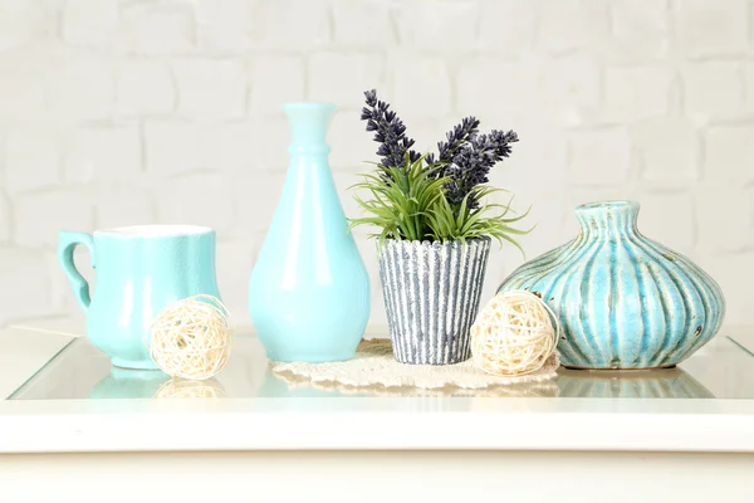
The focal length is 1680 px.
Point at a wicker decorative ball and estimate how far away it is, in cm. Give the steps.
Location: (514, 335)
Edge pixels: (474, 364), (549, 308)
Size in pixels = sqrt((549 - 474)^2 + (364 - 308)^2) = 94 px
Real size: about 6.3 cm
Distance = focal length * real size / size in pixels = 1680 * 6.3 / 94 = 112.6 cm
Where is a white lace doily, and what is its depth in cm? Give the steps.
Location: (409, 376)
Edge pixels: (270, 366), (554, 386)
Size in pixels = sqrt((554 - 270)^2 + (386 - 366)^2) = 285 px
Real size: about 19.3 cm
Distance = focal length * real size / size in pixels = 1680 * 19.3 / 285 = 113.8 cm
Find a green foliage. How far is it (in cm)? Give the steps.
Location: (430, 208)
Edge pixels: (356, 194), (530, 229)
Size in pixels = sqrt((530 - 356)^2 + (229 - 194)^2) = 177 px
Real size: about 12.5 cm
Distance = focal length * real size / size in pixels = 1680 * 12.5 / 177 = 118.6 cm
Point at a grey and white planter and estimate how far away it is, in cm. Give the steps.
Location: (432, 297)
Edge pixels: (424, 364), (439, 243)
Size in pixels = sqrt((439 - 424)^2 + (364 - 243)^2) = 122 px
Real size: about 8.5 cm
Distance = focal length * real size / size in pixels = 1680 * 8.5 / 122 = 117.0 cm
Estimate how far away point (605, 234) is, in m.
1.184
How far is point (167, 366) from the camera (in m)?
1.127
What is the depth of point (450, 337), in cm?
118.1
